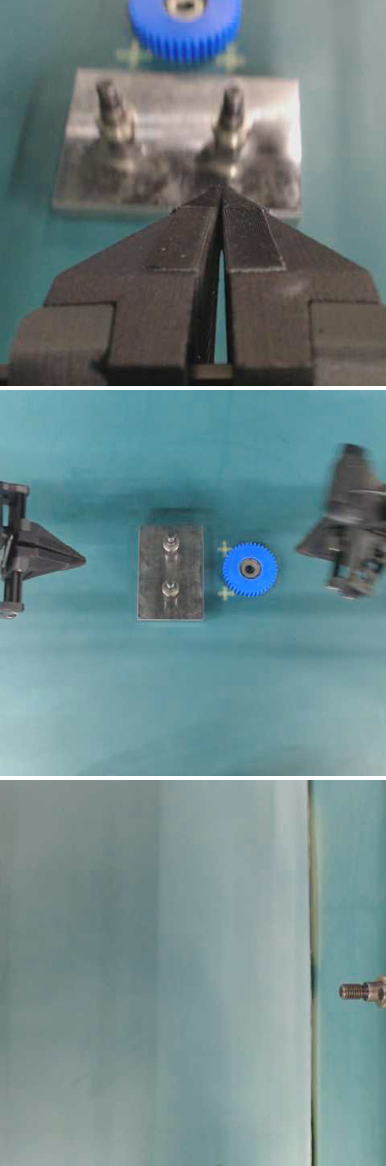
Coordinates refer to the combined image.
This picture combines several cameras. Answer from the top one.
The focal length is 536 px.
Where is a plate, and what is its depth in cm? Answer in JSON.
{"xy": [183, 88], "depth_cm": 35.1}
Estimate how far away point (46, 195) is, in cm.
33.8
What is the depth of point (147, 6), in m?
0.380
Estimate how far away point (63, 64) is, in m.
0.383
